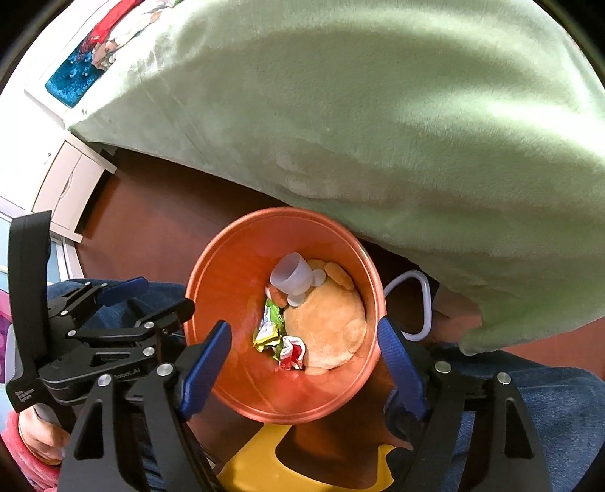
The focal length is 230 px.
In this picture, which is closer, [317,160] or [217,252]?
[317,160]

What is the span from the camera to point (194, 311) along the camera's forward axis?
0.527 ft

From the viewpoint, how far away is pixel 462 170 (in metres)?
0.09

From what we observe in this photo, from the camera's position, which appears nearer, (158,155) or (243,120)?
(243,120)

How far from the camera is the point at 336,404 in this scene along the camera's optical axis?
0.19 meters

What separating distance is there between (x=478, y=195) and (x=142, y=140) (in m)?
0.57

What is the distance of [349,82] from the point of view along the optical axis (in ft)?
0.29

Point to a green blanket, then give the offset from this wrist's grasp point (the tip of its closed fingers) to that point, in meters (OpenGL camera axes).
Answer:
(378, 114), offset (0.037, 0.113, 0.031)

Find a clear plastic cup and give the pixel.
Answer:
(291, 276)

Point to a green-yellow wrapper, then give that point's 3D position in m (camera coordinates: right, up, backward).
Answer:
[269, 329], at (-0.059, -0.110, -0.371)

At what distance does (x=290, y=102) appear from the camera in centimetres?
12.3

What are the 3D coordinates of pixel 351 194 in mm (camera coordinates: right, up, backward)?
(38, 56, -183)

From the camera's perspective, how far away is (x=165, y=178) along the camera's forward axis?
76.4 cm

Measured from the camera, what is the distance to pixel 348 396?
188 millimetres

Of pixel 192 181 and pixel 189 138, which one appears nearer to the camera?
pixel 189 138

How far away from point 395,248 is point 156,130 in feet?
1.29

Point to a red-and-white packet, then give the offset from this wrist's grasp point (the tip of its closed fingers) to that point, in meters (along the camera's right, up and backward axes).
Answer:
(291, 352), offset (-0.021, -0.099, -0.204)

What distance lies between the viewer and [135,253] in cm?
70.7

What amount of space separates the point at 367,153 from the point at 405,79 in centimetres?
5.8

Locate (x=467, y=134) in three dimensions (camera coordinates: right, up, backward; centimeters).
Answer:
(7.2, 5.6, -7.2)

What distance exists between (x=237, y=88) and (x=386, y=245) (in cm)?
20.6

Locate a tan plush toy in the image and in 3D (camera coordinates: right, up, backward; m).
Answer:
(329, 326), at (0.037, -0.095, -0.340)

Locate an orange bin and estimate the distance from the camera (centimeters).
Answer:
(235, 265), 31.9 centimeters
